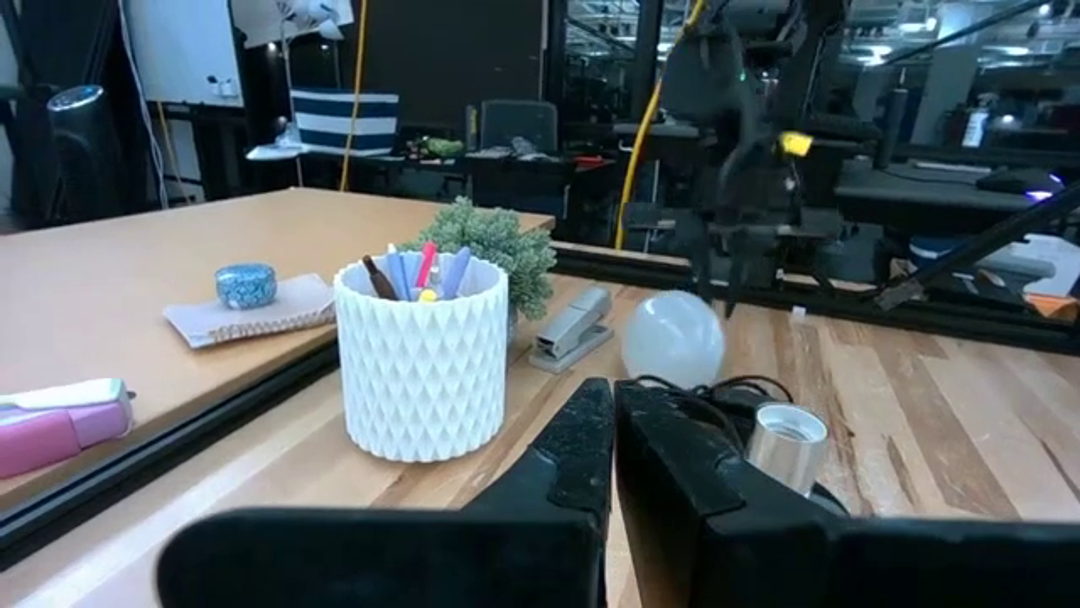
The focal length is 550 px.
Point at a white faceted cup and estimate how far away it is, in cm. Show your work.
Pixel: (422, 348)
Edge pixels: (341, 365), (504, 358)
Size in pixels = sqrt((504 - 341)**2 + (365 - 358)**2) = 163 px
Actual size ~ 11.0 cm
Distance from the camera = focal length * actual size / size in pixels = 550 * 11.0 / 163 = 37.1 cm
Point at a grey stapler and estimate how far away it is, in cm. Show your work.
Pixel: (576, 331)
Edge pixels: (558, 314), (590, 351)
Size in pixels = sqrt((590 - 558)**2 + (351 - 314)**2) = 49 px
Actual size ~ 5.1 cm
Distance from the camera = focal length * actual size / size in pixels = 550 * 5.1 / 49 = 57.2 cm
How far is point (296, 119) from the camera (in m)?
2.359
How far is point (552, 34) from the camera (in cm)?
337.8
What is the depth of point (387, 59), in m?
3.387
